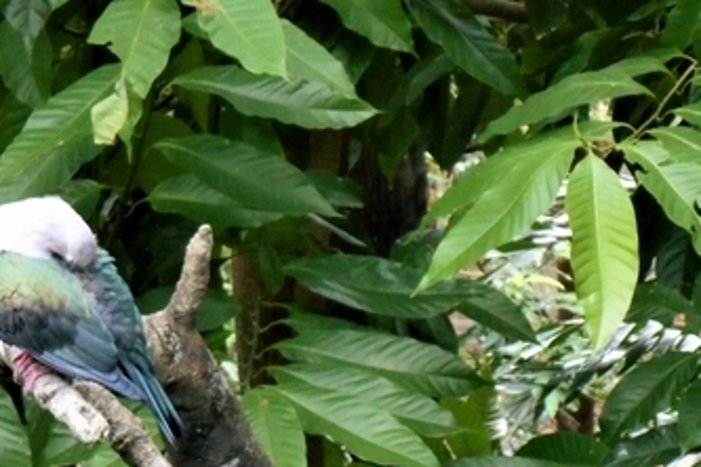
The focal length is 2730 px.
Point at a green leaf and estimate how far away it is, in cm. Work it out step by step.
Location: (278, 97)
Edges: (175, 78), (375, 114)
Apparent size = √((375 − 175)² + (114 − 78)²) = 203 px
Actual size ≈ 28.7 cm
Depth = focal length × actual size ÷ apparent size = 2730 × 28.7 ÷ 203 = 386.0 cm
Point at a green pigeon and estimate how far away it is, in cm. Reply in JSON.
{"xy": [62, 303], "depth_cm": 312.3}
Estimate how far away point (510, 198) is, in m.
3.53
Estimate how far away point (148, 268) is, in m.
4.31
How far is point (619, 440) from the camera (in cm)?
404.4
